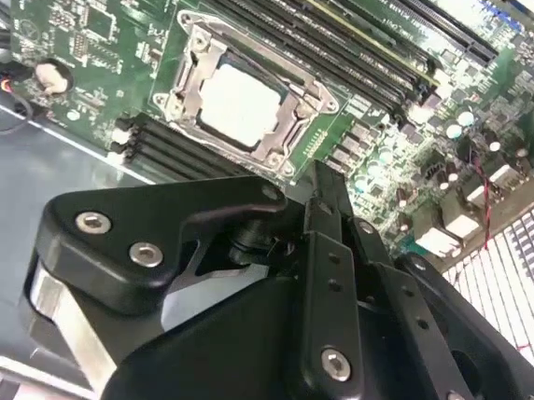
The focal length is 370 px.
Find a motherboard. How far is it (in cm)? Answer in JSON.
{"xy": [399, 81], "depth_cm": 20.5}
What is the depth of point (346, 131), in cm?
23.1
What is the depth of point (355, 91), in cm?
21.2
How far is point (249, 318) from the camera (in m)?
0.07
